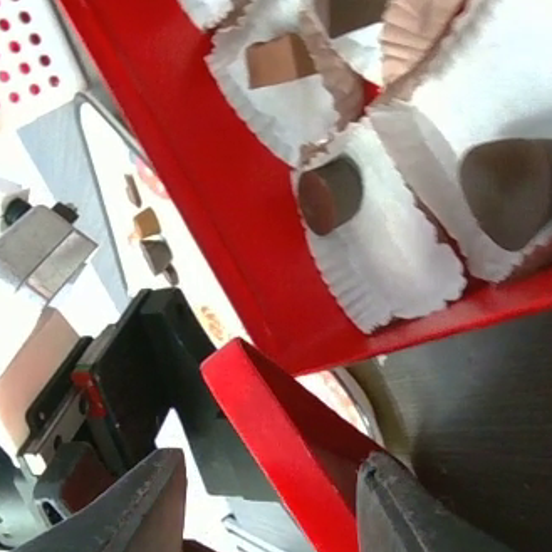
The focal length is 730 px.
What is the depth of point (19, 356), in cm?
22.9
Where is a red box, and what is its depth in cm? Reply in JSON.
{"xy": [229, 183], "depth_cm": 30.1}
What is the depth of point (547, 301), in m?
0.170
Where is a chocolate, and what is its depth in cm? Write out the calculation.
Pixel: (514, 170)
Edges: (518, 138), (518, 249)
Apparent span = 249 - 138 = 111 px
Actual span ≈ 3.0 cm
Depth = focal length · actual span / apparent span = 730 · 3.0 / 111 = 19.7 cm
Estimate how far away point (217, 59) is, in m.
0.286
